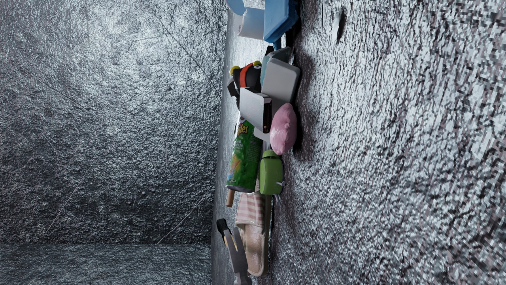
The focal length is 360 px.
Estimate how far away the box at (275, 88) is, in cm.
77.7
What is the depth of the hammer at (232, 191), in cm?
121.6
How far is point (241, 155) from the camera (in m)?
0.832
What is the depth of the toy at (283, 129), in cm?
68.8
